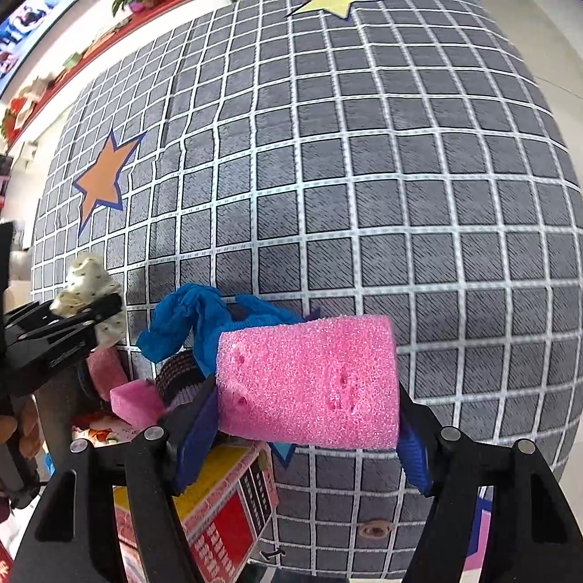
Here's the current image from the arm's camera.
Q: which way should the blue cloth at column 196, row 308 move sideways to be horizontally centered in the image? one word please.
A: right
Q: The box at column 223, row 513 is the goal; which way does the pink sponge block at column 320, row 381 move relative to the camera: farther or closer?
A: farther
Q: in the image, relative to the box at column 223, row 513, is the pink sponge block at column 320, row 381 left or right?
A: right
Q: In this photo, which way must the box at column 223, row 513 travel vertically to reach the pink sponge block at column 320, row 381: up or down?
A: up
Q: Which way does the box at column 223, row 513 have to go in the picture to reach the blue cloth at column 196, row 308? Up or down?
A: up
